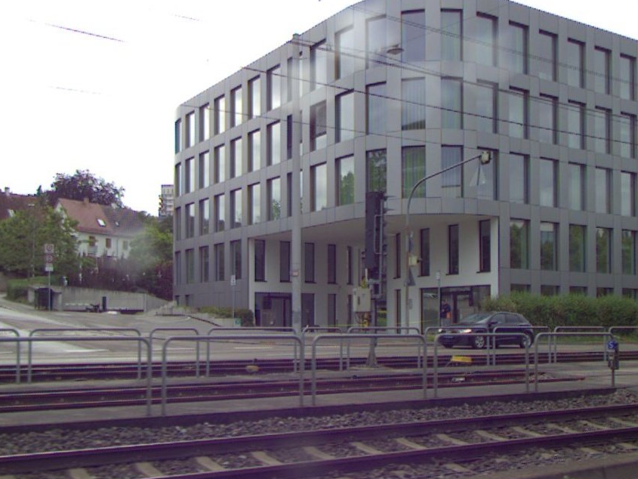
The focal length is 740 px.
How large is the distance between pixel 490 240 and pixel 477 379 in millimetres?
29542

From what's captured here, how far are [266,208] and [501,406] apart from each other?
40194 millimetres

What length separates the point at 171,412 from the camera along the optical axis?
854 cm

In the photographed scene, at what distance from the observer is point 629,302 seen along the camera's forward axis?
131ft

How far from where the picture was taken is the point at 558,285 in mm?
44655

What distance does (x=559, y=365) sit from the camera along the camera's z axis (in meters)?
17.0

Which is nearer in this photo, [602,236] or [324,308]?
[602,236]

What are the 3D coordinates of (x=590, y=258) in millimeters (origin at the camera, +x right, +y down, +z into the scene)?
(16127, 1154, 46545)

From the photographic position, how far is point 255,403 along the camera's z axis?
9167mm

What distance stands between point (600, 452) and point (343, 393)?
4030 mm

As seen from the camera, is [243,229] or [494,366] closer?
[494,366]

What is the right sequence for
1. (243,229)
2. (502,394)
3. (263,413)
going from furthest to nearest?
1. (243,229)
2. (502,394)
3. (263,413)

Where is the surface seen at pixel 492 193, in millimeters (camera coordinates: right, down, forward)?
(9349, -2348, 42186)

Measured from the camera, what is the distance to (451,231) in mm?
50973

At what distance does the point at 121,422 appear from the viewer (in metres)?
8.08

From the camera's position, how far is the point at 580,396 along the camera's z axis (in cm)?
1232

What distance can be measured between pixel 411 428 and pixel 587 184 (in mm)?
40757

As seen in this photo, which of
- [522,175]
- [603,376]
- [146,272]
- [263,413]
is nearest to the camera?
[263,413]

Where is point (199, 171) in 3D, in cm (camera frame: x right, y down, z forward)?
(-941, -511, 5801)

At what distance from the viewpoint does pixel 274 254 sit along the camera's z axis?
52.7 meters

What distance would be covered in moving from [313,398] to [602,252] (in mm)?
42100

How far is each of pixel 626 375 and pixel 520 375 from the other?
192 centimetres

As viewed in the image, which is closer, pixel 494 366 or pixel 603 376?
pixel 603 376
